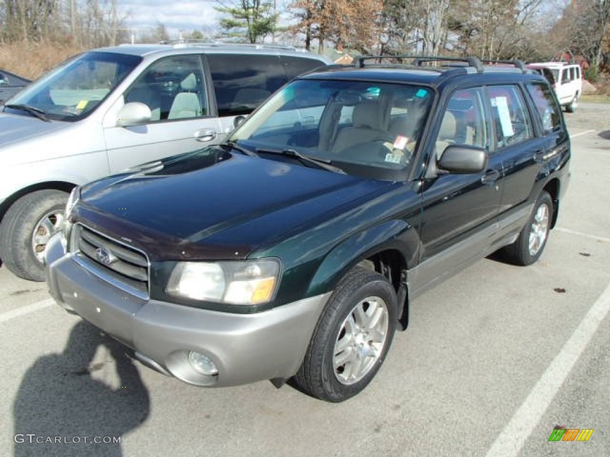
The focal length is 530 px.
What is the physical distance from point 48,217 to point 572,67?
23.3 meters

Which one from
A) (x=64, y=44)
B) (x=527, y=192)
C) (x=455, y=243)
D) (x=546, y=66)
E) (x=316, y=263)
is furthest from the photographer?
(x=64, y=44)

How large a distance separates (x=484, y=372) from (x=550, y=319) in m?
1.08

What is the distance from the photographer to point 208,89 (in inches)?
205

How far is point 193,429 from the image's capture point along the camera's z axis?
2668 mm

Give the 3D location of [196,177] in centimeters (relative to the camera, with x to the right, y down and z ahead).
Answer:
(-66, -31, 318)

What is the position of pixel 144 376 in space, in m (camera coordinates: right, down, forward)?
(-0.94, 0.86, 3.07)

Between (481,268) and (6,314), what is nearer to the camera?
(6,314)

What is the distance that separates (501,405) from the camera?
2.96m

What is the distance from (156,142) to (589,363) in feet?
12.7

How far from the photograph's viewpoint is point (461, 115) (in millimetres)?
3662

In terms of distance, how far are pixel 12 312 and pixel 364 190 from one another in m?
2.69

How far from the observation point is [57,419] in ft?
8.83

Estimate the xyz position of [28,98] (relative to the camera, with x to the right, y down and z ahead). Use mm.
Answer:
(-2574, -1211, 4887)

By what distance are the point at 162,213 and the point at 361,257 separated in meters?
1.04

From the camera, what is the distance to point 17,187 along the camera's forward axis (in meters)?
3.91

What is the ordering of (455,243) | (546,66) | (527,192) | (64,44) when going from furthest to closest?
(64,44)
(546,66)
(527,192)
(455,243)

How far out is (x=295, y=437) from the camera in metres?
2.65

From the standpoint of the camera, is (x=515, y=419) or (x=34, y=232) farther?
(x=34, y=232)

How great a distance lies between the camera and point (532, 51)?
114 ft

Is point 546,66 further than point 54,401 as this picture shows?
Yes

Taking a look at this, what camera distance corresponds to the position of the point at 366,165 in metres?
3.28

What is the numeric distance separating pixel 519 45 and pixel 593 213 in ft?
94.1
